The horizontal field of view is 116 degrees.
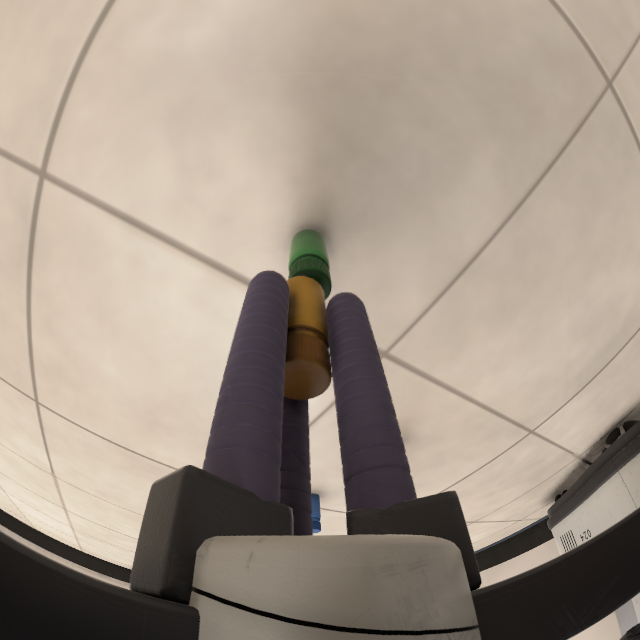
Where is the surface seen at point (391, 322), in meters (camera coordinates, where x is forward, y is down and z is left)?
(0.233, 0.002, -0.054)

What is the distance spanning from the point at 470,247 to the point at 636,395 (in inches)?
21.41

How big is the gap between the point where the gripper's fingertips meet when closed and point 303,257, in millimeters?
31

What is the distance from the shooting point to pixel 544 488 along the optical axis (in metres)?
0.544

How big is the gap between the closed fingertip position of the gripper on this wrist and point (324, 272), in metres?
0.021

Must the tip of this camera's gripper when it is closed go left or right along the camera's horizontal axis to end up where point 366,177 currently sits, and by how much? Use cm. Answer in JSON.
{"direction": "right", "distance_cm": 3.6}

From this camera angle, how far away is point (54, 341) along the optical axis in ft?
0.747

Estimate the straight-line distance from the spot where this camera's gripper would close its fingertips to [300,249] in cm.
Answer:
3.9

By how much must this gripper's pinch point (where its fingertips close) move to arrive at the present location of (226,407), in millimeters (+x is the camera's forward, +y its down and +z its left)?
(-74, 24, 13)

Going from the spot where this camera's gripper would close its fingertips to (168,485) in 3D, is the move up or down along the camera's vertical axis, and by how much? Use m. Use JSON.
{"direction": "down", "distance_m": 0.033}

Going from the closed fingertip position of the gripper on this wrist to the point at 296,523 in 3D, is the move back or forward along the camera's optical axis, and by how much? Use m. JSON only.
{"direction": "back", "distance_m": 0.067}

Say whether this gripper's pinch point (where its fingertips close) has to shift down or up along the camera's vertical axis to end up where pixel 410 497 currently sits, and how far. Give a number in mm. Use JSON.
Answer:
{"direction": "down", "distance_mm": 44}

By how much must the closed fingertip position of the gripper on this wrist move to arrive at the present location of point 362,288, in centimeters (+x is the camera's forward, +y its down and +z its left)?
(7.4, -1.7, -3.8)

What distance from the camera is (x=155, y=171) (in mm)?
159

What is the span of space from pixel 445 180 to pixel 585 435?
558mm

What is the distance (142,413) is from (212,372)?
11.5 cm

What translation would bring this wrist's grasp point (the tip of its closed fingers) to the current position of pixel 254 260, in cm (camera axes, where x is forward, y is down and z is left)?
(5.8, -3.4, 3.4)

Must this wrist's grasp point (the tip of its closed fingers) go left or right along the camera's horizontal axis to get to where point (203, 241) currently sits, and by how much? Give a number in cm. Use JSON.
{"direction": "left", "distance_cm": 6.6}

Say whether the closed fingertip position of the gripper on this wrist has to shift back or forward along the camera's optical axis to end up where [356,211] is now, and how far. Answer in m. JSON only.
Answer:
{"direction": "forward", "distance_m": 0.043}

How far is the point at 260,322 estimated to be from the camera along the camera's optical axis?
93 millimetres
